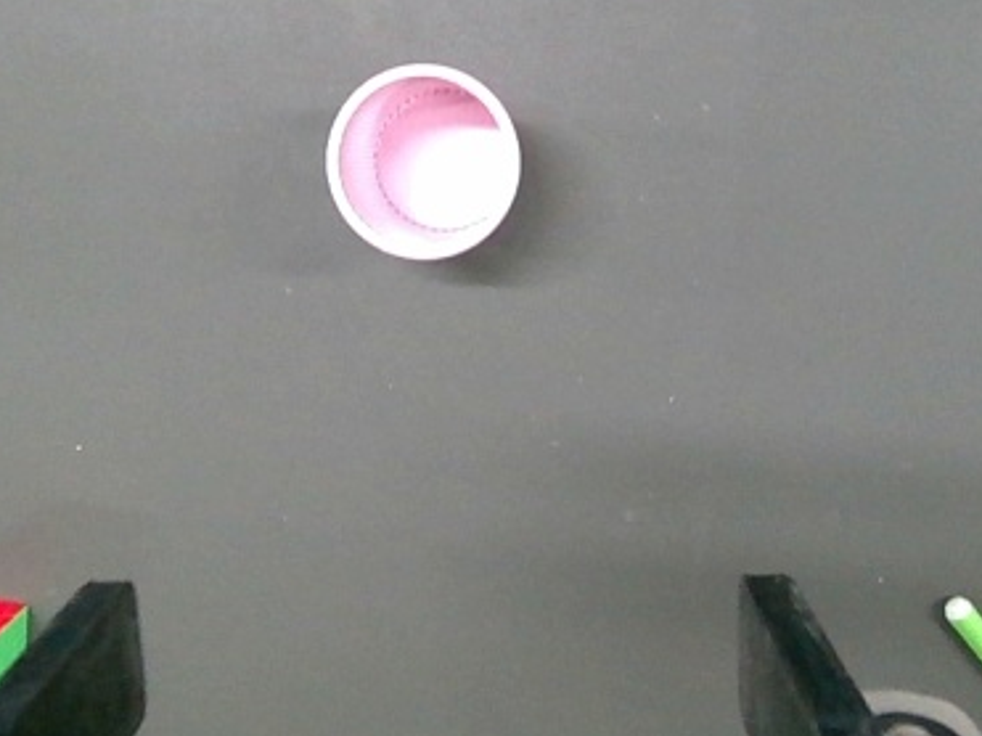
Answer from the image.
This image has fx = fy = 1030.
Q1. is the pink cup at pixel (424, 165) more right than the gripper fingers
Return a boolean. It may not be in the frame, in which case answer none.
A1. False

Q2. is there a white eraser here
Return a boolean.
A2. False

